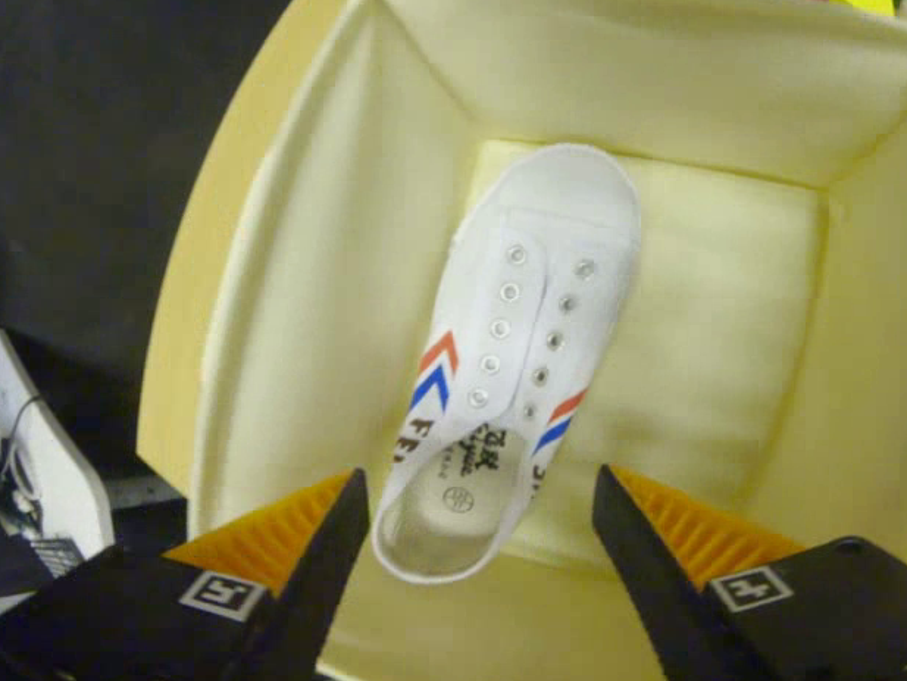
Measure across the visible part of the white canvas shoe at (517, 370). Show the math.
True size ≈ 7.9 cm
Edges: (427, 340), (585, 393)
Apparent size = √((585 − 427)² + (393 − 340)²) = 167 px
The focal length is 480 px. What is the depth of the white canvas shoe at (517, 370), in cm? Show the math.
Distance = focal length × true size / apparent size = 480 × 7.9 / 167 = 22.7 cm
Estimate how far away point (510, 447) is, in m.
0.208
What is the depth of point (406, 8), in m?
0.138
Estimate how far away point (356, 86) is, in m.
0.147
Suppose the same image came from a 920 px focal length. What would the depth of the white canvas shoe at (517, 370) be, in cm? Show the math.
Distance = focal length × true size / apparent size = 920 × 7.9 / 167 = 43.5 cm
